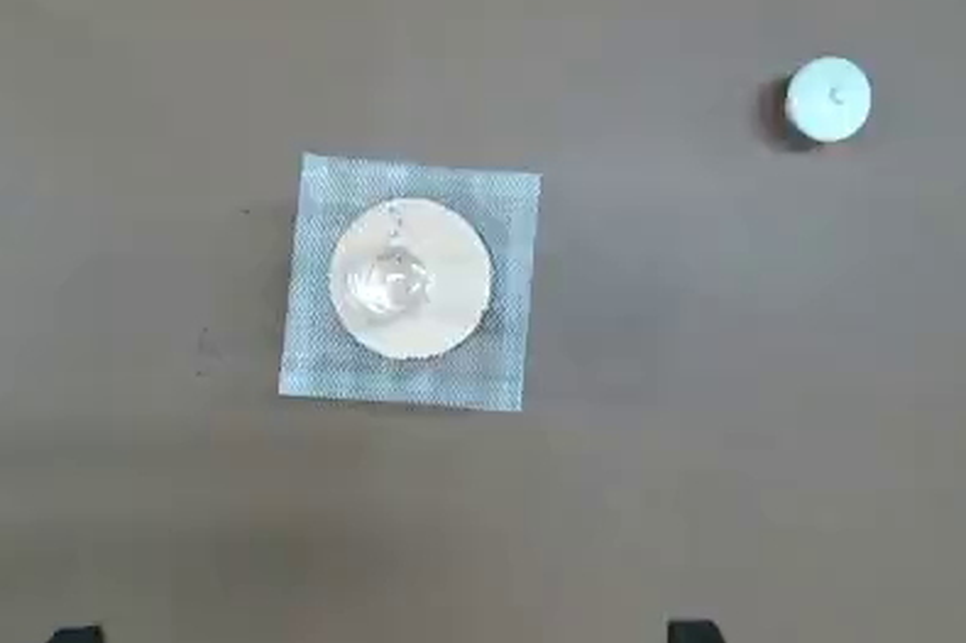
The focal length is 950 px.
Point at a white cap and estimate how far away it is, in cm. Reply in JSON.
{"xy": [827, 91], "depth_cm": 58.0}
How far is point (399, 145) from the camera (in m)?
0.621
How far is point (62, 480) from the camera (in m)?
0.620
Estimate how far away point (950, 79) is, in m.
0.617
